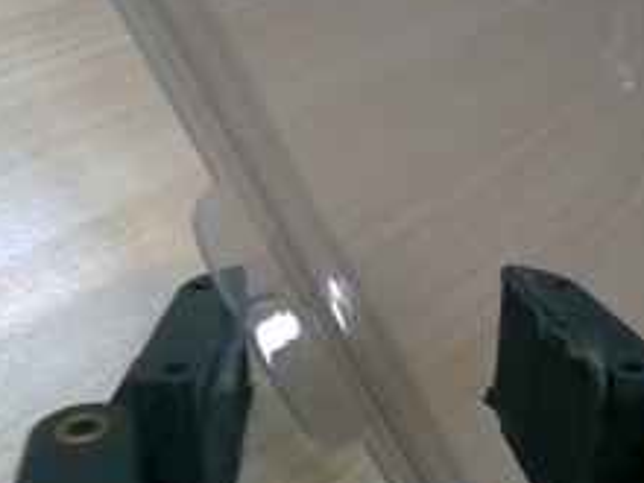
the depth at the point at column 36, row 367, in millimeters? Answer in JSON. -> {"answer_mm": 101}
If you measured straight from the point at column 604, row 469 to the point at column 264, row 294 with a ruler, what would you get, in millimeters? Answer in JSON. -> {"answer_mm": 56}
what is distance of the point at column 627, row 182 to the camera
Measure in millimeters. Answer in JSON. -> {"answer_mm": 183}
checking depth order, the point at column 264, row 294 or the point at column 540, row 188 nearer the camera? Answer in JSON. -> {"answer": "point at column 264, row 294"}
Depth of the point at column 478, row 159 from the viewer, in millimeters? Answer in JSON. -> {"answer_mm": 160}
